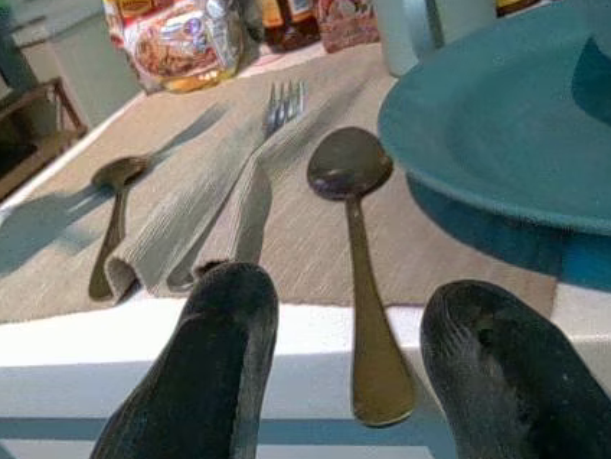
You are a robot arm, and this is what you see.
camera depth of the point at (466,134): 25 centimetres.
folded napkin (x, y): (188,212)
